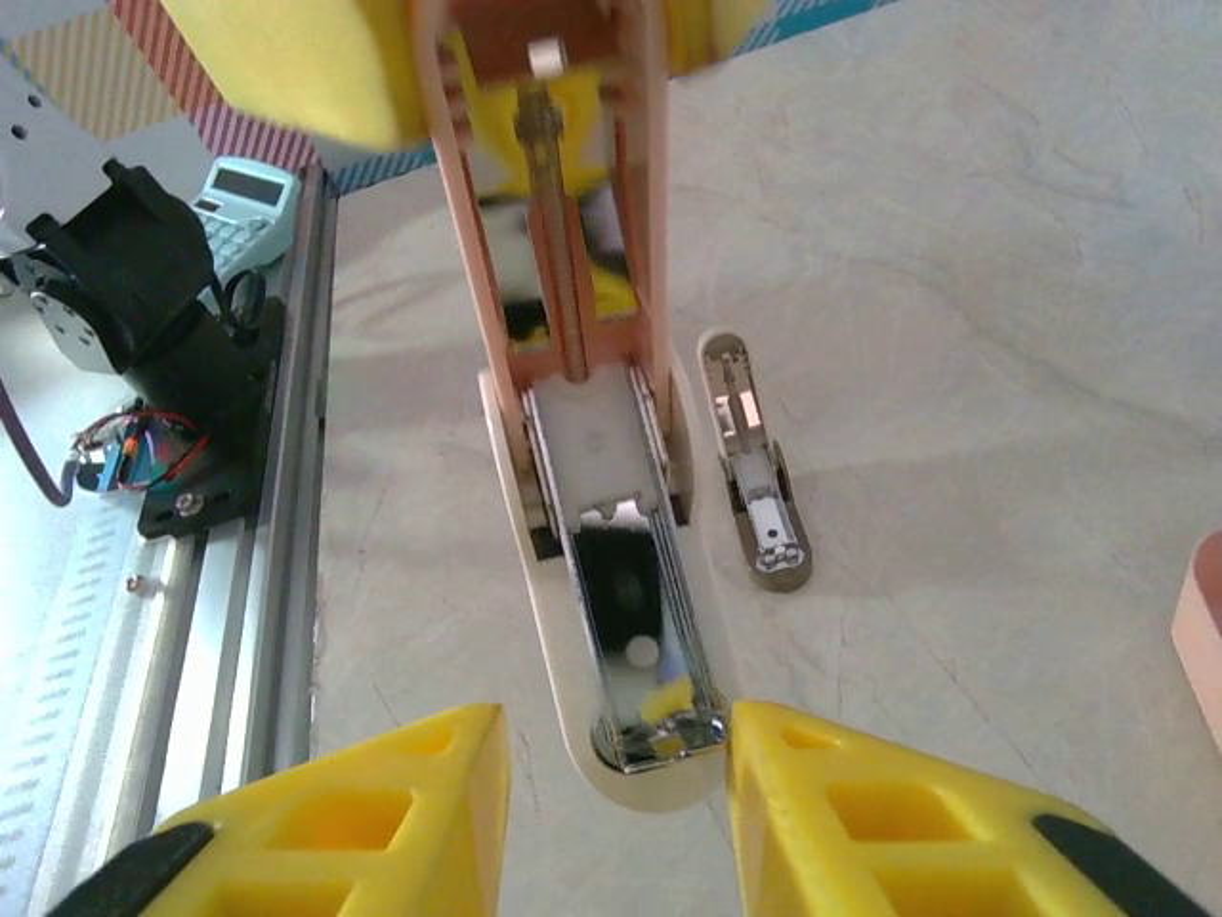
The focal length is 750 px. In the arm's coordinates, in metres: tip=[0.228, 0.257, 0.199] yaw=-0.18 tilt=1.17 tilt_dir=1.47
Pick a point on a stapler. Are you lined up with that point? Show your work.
Stapler: pixel (640, 631)
Where the gripper would land if lowered straight down: (635, 783)
Gap right in the image: about 0.004 m
Gap up in the image: about 0.016 m
Image right, in the arm's axes = (cos(yaw), sin(yaw)) = (cos(-0.18), sin(-0.18)) = (0.984, -0.179)
Image up, in the arm's axes = (-sin(yaw), cos(yaw)) = (0.179, 0.984)
Move = gap right * image right + gap up * image up = 0.004 * (0.984, -0.179) + 0.016 * (0.179, 0.984) = (0.007, 0.015) m
New position = tip + move = (0.228, 0.257) + (0.007, 0.015) = (0.235, 0.272) m
Length of the move = sqrt(0.007^2 + 0.015^2) = 0.017 m
Lined up (within 0.02 m)? 0.017 < 0.02, so yes
